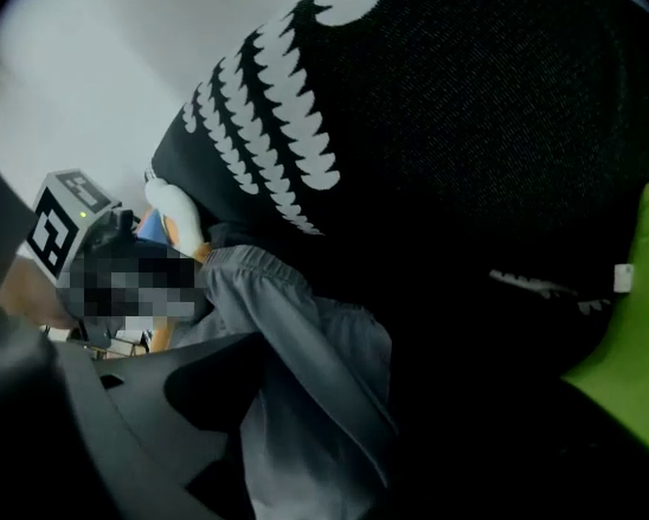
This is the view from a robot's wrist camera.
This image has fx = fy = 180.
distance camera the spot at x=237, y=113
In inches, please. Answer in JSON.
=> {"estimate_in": 5.8}
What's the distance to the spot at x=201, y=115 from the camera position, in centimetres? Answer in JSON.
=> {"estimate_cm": 17.1}
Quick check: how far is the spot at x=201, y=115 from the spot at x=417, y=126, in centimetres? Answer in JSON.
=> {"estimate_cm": 26.6}
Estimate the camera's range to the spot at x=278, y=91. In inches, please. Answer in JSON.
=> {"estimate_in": 4.4}
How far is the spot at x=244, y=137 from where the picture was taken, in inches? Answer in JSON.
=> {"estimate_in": 6.7}
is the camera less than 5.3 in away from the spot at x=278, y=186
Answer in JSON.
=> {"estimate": false}
